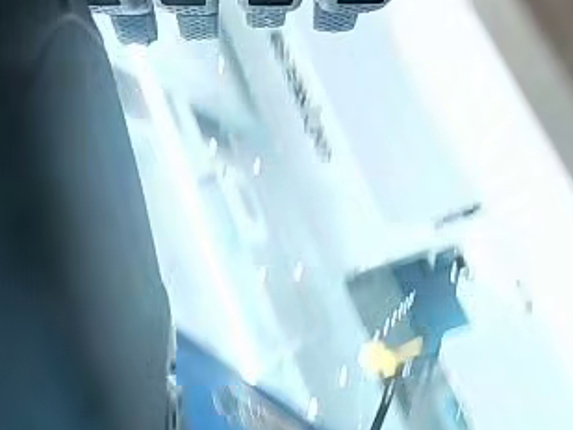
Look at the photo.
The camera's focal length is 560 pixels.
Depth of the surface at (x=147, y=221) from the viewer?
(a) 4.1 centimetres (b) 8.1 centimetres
(b)
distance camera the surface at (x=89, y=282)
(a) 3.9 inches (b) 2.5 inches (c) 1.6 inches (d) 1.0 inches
(b)
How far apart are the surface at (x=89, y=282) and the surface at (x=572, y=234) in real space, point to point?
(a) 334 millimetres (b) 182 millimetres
(b)
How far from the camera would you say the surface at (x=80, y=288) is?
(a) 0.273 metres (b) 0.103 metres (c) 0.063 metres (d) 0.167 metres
(c)
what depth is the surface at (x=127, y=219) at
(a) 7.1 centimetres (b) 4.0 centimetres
(a)
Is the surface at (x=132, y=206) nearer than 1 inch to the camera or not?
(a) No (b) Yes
(a)
